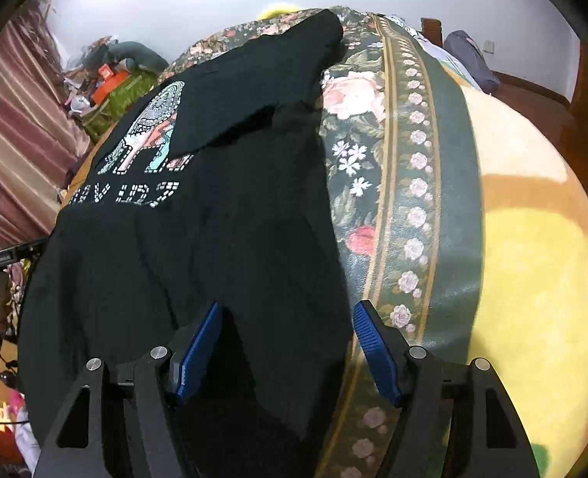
> Give me the range from the camera to the spot at pixel (317, 266).
~116 millimetres.
> Give me the range from the camera to the spot at pixel (112, 222).
~139 millimetres.
> Give me the range from the camera to the spot at pixel (270, 413).
~87 millimetres.
> Give me the range from the camera to the spot at pixel (241, 410).
~87 millimetres.
> Give me the range from the camera to the spot at pixel (304, 175).
~134 millimetres.
